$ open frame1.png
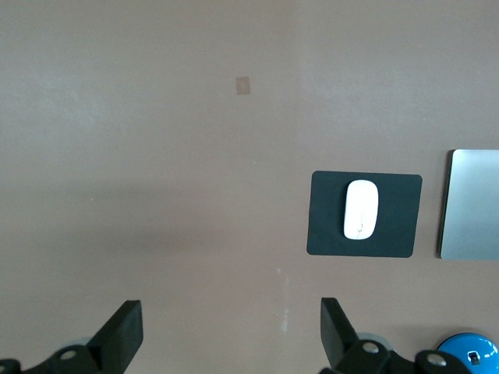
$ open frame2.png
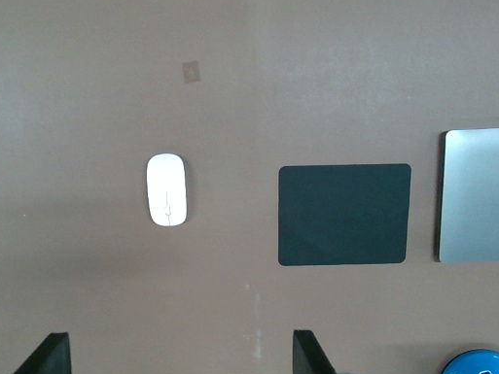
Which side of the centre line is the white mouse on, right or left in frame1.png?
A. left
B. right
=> B.
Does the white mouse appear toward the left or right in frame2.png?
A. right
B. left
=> B.
